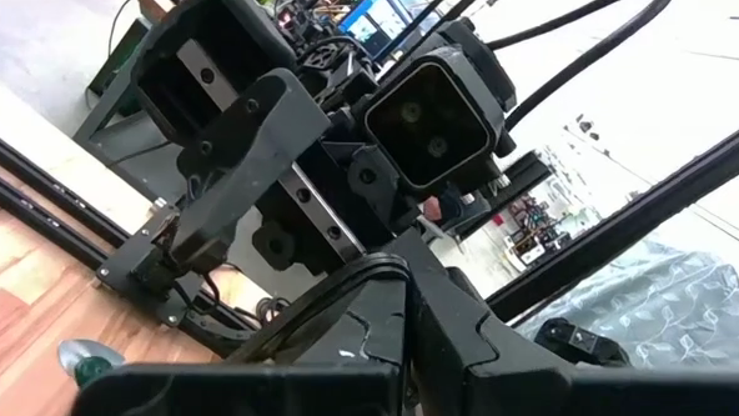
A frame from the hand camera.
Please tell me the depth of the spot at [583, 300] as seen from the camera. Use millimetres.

It's roughly 2123 millimetres from the lens.

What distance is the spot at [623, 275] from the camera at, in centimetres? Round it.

Around 213 centimetres.

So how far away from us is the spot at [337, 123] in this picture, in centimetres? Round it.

Looks like 18 centimetres.

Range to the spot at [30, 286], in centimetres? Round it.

Roughly 46 centimetres.

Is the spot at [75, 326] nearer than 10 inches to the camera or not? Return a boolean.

False

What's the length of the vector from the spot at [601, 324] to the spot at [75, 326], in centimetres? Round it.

Around 217 centimetres, point to point.

